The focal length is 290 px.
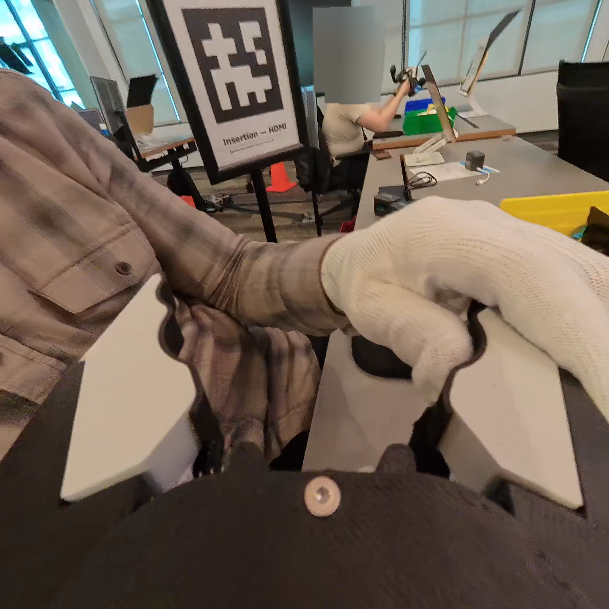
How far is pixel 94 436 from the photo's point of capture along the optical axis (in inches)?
2.60

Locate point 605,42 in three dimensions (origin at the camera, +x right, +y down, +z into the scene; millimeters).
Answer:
(3779, -3292, 3337)

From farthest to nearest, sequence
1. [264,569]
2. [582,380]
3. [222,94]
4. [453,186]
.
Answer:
1. [453,186]
2. [222,94]
3. [582,380]
4. [264,569]

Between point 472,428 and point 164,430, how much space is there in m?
0.07

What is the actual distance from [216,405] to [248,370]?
0.223ft

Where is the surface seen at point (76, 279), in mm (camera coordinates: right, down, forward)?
(-183, -21, 248)

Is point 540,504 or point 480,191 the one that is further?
point 480,191

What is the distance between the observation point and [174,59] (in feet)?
1.48

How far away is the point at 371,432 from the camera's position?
0.31 m

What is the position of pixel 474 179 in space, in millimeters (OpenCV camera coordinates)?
(637, -471, 1044)

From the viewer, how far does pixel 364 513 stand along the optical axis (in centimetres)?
4.8

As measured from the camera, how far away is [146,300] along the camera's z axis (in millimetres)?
107

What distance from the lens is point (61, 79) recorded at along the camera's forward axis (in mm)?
4486

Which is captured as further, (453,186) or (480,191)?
(453,186)

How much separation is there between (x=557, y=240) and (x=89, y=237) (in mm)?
323

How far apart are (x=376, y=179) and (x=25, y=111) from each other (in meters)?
1.18

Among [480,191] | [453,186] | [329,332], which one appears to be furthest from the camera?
[453,186]

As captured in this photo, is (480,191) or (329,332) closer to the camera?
(329,332)

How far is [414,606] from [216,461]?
265 millimetres

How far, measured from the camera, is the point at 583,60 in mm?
3457

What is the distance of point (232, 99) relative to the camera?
0.52m

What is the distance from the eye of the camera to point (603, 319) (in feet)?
0.23
